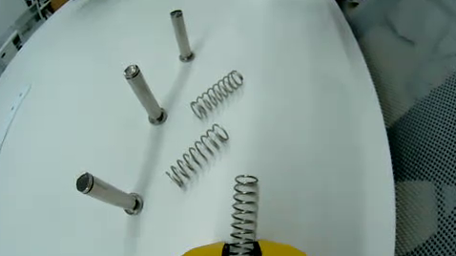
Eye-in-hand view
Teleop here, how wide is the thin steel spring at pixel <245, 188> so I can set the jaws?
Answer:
Around 1.6 centimeters.
